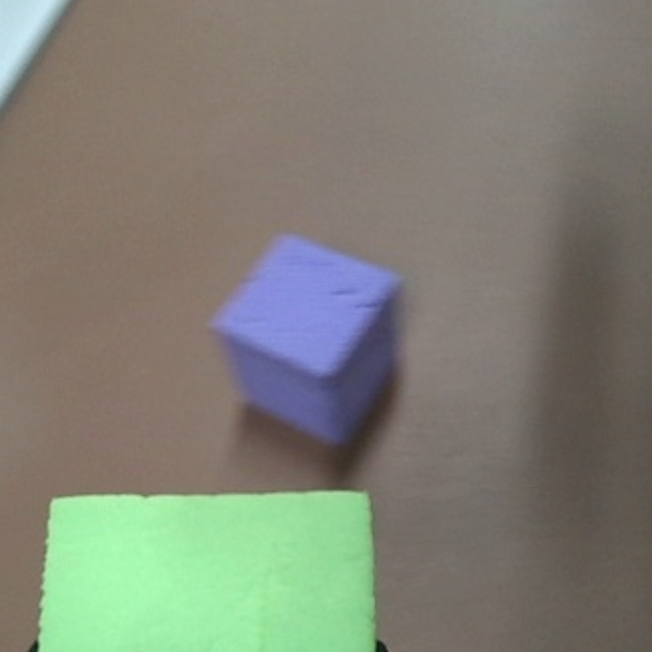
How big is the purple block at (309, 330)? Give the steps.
True size: about 8.5 cm
Endpoints: (269, 413), (347, 256)
Apparent size = sqrt((347 - 269)^2 + (413 - 256)^2) = 175 px
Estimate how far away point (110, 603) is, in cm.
13.5
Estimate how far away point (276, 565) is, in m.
0.136
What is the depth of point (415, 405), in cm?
37.3
